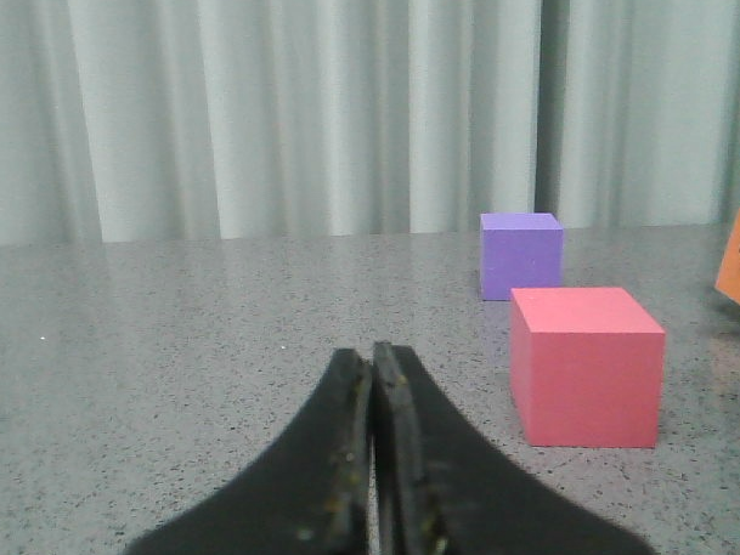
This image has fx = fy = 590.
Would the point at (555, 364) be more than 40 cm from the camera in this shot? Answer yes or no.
No.
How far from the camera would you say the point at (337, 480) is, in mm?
Looks like 72 mm.
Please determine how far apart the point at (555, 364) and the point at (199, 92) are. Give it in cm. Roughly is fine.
About 55 cm.
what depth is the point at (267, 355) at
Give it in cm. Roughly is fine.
I'd say 41 cm.
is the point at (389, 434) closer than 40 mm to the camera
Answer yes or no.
No.
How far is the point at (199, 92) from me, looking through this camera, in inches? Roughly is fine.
About 27 in from the camera.
